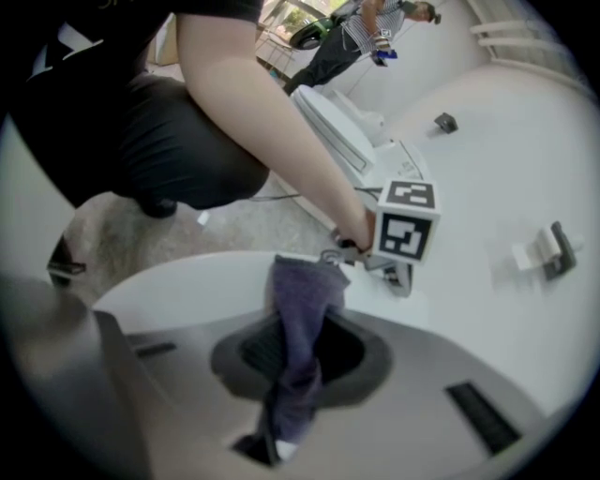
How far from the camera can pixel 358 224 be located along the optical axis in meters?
0.176

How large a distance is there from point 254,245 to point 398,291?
2.296 ft

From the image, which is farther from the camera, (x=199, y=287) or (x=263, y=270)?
(x=263, y=270)

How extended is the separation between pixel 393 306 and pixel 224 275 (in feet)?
0.902

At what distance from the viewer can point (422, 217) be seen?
4.33 inches

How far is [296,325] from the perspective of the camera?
0.272 ft

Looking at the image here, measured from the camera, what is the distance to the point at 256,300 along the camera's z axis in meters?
0.107

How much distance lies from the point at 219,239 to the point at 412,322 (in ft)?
2.678

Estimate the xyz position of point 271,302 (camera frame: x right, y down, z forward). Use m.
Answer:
(-0.026, 0.056, 0.113)

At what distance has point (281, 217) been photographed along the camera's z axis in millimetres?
933

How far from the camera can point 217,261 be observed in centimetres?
10.4

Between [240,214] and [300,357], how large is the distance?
0.827 metres

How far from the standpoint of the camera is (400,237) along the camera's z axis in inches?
5.30

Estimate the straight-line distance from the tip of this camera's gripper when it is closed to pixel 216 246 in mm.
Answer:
692

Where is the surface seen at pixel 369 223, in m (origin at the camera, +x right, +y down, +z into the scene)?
(0.089, -0.018, 0.176)

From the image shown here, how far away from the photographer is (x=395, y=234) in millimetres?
137

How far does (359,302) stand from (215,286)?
0.559 feet

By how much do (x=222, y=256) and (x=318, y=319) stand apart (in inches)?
3.48

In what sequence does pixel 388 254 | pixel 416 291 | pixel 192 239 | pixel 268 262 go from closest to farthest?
pixel 268 262
pixel 388 254
pixel 416 291
pixel 192 239

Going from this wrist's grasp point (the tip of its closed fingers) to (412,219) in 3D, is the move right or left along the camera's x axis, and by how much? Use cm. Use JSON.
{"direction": "right", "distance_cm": 11.6}

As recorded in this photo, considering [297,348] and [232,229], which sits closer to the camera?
[297,348]

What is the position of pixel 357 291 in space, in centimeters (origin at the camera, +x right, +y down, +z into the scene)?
(7.7, 7.5, 18.1)

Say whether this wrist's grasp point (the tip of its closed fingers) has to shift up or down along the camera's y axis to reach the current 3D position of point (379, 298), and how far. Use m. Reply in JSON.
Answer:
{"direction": "down", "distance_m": 0.047}

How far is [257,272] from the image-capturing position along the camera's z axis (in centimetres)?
11.9

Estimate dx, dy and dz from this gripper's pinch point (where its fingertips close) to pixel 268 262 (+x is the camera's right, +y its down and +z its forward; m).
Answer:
(-0.024, -0.029, 0.023)

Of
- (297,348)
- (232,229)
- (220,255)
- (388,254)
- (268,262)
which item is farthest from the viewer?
(232,229)
